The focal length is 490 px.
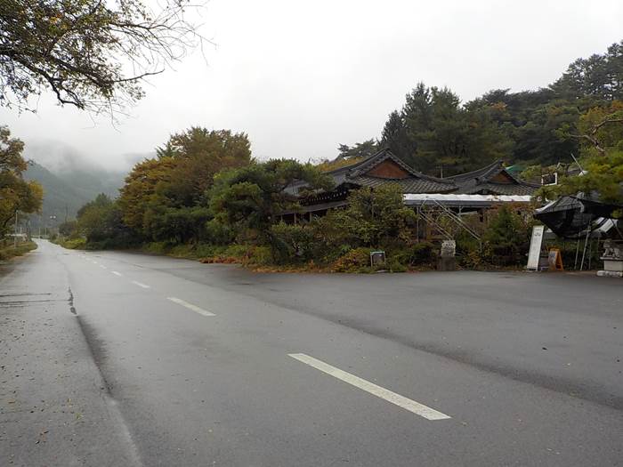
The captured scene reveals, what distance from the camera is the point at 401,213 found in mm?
18484

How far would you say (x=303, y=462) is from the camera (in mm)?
2818

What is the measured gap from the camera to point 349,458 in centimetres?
285

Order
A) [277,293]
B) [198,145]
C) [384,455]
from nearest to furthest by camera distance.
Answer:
[384,455] < [277,293] < [198,145]

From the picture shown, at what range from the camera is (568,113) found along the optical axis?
4456 centimetres

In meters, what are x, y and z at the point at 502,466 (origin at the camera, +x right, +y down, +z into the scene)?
(1.08, 1.31, 2.74)

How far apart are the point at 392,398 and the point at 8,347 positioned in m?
4.75

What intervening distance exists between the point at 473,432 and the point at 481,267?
53.5ft

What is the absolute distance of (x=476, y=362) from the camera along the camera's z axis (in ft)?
16.6

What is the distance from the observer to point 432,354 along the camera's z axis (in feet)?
17.7

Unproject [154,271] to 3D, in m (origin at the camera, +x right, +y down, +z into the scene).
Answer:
(-6.05, 1.47, 18.72)

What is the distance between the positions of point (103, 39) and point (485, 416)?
658 cm

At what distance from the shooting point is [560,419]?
11.3ft

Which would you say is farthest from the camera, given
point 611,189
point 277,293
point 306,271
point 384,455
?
point 306,271

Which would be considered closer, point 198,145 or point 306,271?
point 306,271

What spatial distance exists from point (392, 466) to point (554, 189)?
54.1 ft

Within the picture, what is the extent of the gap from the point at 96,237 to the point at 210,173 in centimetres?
2727

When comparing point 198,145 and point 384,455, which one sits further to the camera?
point 198,145

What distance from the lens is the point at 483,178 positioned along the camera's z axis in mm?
34000

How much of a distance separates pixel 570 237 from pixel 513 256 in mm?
2277

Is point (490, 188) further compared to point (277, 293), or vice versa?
point (490, 188)

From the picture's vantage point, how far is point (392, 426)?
10.9 ft

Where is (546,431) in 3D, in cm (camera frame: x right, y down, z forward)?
(156, 131, 322)
